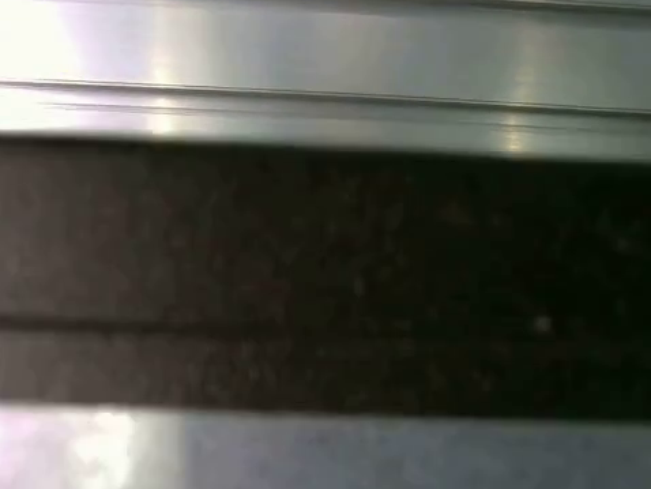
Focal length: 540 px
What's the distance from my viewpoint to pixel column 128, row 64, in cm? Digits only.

18.6

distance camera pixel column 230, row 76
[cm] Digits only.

18.7

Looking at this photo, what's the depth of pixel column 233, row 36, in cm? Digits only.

18.7

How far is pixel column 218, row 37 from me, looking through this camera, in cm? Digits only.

18.7

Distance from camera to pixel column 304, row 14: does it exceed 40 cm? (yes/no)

No

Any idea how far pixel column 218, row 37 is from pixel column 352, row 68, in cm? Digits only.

4.8

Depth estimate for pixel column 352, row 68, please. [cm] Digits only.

18.8

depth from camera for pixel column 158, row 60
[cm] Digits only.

18.6

